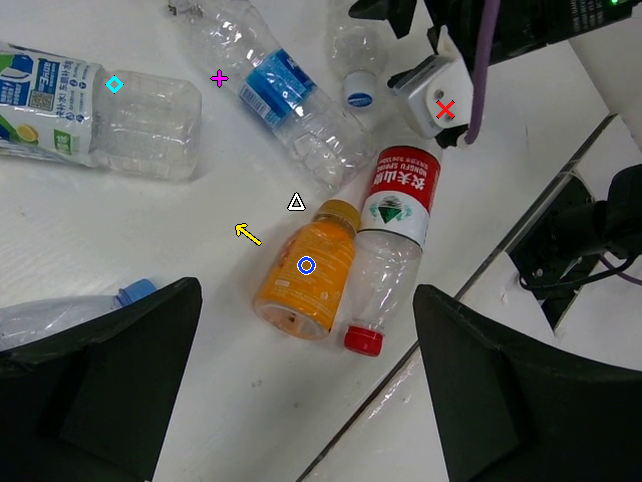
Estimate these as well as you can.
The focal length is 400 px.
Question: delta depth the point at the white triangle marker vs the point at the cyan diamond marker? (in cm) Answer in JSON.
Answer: {"result_cm": 10.6}

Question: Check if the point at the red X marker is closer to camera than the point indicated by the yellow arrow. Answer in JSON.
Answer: {"result": true}

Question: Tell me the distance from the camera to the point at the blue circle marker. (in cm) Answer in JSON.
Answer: {"result_cm": 30.0}

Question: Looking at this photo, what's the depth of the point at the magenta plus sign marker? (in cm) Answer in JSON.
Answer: {"result_cm": 34.0}

